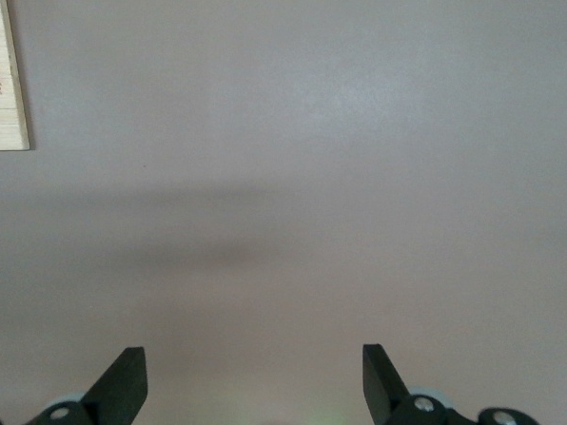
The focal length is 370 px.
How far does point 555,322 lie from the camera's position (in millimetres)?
642

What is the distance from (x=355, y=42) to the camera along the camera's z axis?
55.1 cm

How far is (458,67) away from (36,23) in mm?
641

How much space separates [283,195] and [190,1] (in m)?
0.322

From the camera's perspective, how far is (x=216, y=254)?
627 millimetres

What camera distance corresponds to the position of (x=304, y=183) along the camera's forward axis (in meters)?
0.598

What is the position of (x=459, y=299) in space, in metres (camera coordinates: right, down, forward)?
(0.305, 0.150, 0.636)

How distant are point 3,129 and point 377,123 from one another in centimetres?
58.6

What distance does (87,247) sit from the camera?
629 mm

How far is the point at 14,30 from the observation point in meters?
0.554

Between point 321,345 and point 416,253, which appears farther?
point 321,345

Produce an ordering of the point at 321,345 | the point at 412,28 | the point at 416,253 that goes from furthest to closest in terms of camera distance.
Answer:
1. the point at 321,345
2. the point at 416,253
3. the point at 412,28

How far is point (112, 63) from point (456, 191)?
1.898ft

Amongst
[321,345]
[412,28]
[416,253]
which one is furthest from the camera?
[321,345]

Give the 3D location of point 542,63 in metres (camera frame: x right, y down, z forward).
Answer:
(0.389, -0.224, 0.552)

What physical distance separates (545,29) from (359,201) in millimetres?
367

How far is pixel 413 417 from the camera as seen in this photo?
3.90 inches

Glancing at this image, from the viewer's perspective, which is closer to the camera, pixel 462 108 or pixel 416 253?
pixel 462 108

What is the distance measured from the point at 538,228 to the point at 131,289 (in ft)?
2.298

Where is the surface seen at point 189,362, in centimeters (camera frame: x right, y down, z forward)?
(-17.3, 27.8, 67.3)

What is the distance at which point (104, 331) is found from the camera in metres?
0.663

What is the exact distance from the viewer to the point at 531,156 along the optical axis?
0.582 metres

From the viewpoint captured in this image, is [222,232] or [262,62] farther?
[222,232]
